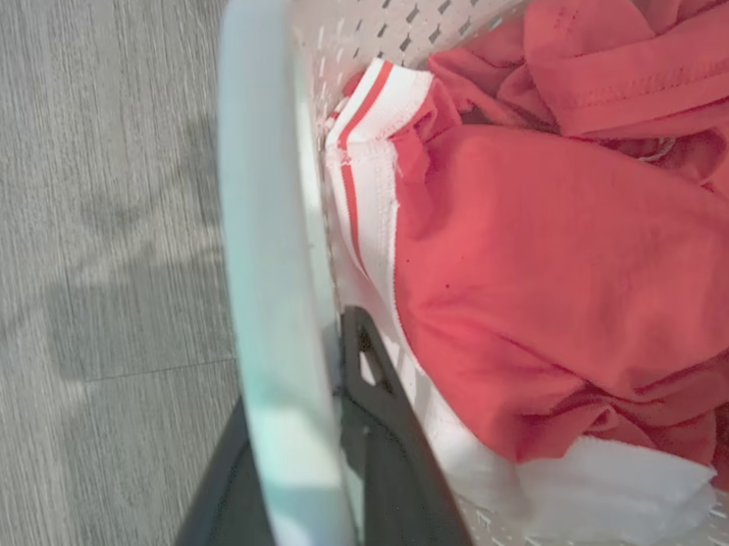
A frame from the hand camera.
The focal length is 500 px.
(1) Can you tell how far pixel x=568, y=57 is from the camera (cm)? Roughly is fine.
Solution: 17
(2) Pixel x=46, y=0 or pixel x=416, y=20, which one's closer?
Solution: pixel x=416, y=20
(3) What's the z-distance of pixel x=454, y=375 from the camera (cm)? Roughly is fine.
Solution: 17
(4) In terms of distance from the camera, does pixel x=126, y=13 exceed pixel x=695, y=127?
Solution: yep
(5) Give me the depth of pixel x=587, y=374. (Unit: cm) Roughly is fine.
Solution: 17
